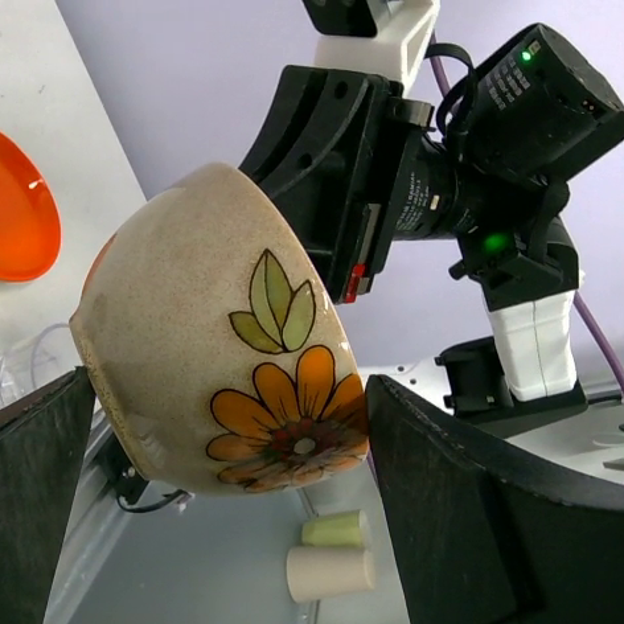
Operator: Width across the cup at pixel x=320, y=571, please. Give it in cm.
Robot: Approx. 7.4 cm
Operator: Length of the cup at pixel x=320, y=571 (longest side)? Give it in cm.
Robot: Approx. 13.9 cm
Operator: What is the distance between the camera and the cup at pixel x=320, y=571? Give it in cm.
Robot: Approx. 82.6 cm
